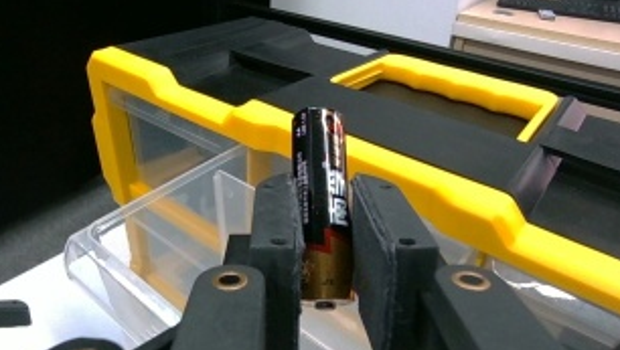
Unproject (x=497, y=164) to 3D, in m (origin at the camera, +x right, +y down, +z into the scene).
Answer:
(0.075, -0.004, 0.180)

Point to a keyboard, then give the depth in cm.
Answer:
(582, 7), 136.4 cm

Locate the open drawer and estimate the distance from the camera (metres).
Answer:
(150, 235), 0.193 metres

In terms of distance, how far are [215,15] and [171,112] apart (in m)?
1.20

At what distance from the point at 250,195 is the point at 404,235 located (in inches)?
5.13

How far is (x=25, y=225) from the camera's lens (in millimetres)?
1317

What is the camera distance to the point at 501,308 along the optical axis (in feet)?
0.22

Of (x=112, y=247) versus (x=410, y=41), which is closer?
(x=112, y=247)

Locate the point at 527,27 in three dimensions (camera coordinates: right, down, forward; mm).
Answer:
(585, -399, 1225)

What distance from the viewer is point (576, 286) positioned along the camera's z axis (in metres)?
0.15

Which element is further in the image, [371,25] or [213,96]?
[371,25]

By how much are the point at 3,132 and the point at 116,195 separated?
40.75 inches

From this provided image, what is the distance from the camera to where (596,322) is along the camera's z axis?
14.8 cm

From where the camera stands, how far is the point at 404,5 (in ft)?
4.30

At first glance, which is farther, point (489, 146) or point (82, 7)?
point (82, 7)

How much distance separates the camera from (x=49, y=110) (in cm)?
118.8

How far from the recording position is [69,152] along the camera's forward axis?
1.29 meters

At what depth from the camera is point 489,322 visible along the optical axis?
6.3cm

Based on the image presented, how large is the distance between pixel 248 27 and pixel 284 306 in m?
0.30
